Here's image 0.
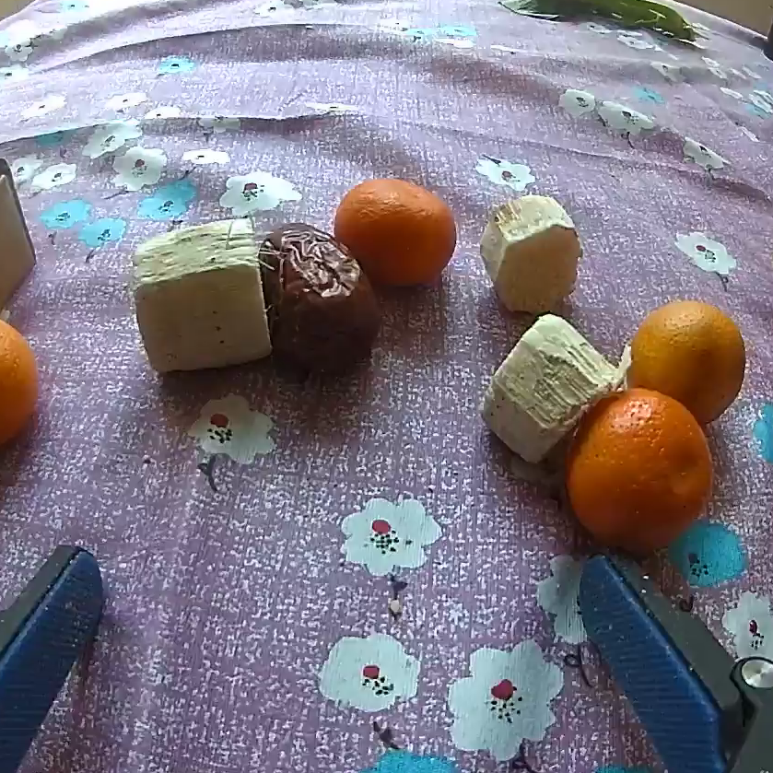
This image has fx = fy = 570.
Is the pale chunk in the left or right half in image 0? left
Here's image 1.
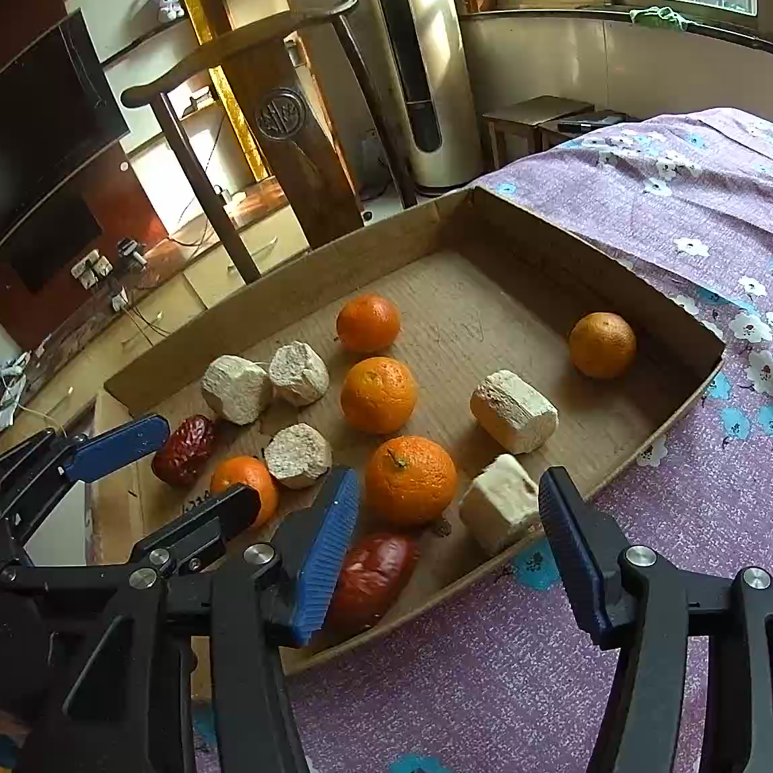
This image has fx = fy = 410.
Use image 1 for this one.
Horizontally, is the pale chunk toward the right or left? right
